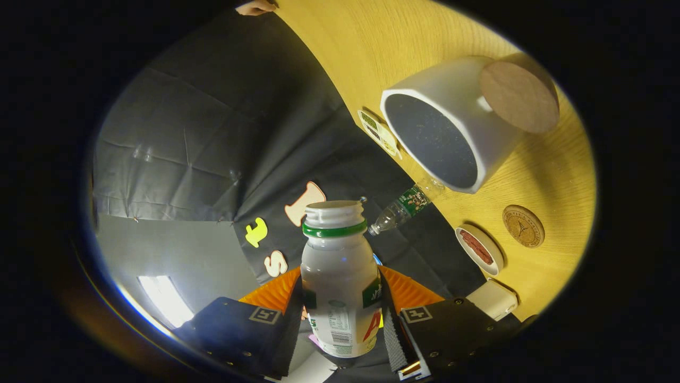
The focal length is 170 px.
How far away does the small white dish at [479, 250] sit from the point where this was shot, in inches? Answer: Maybe 12.0 inches.
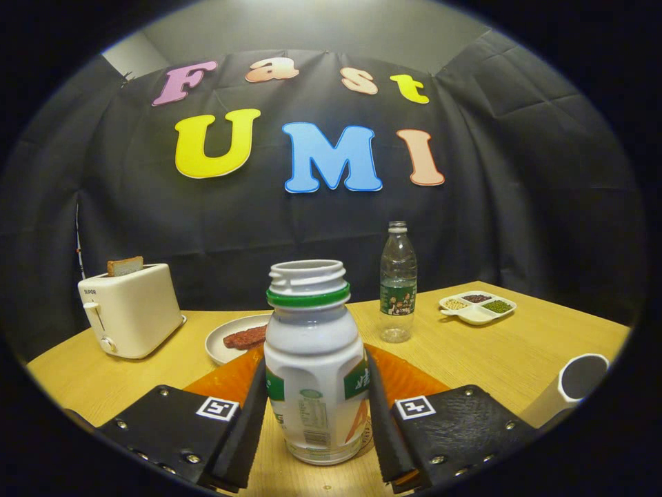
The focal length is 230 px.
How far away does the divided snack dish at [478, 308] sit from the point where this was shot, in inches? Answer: Maybe 15.4 inches.
